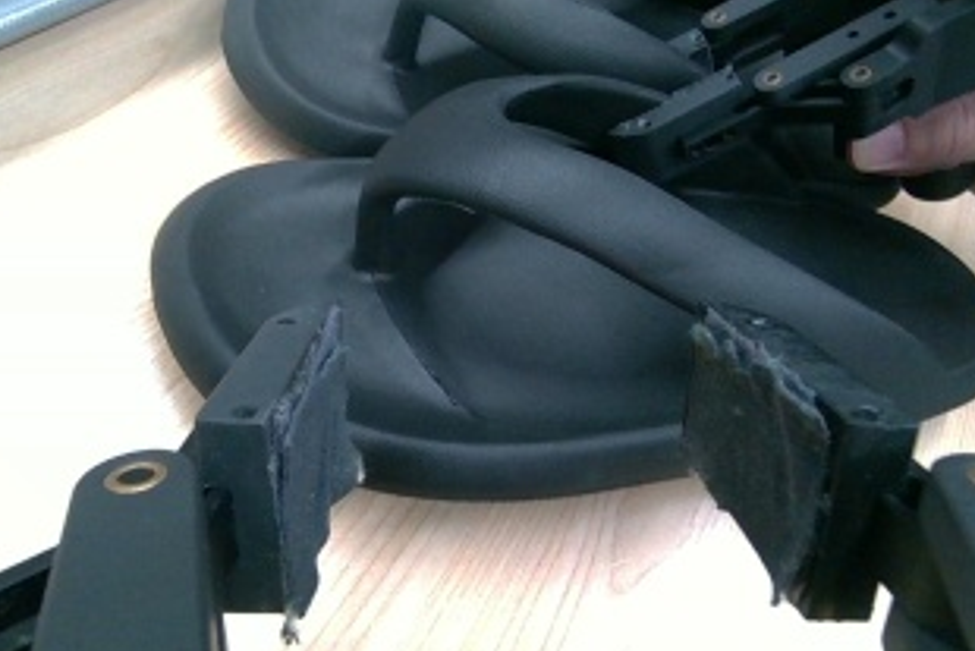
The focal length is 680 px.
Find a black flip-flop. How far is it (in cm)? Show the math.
Location: (344, 51)
Edge pixels: (228, 59), (690, 59)
Size in pixels = 690 - 228 = 462 px
Physical size ≈ 14.8 cm
Depth = focal length * physical size / size in pixels = 680 * 14.8 / 462 = 21.8 cm
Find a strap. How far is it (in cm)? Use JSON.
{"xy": [548, 33], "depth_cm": 20.2}
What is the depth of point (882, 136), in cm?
21.4
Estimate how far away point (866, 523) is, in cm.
7.6
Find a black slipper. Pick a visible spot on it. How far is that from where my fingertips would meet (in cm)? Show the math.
Where the fingertips would meet: pixel (511, 382), depth ≈ 11.2 cm
Black slipper: pixel (520, 341), depth ≈ 18.3 cm
Forward = object depth - fingertip depth = 18.3 - 11.2 = 7.1 cm
Right of the fingertips ≈ 0.9 cm
Down from the fingertips ≈ -0.7 cm
Total distance = sqrt(forward^2 + right^2 + down^2) = sqrt(7.1^2 + 0.9^2 + (-0.7)^2) = 7.2 cm
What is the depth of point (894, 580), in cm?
7.3
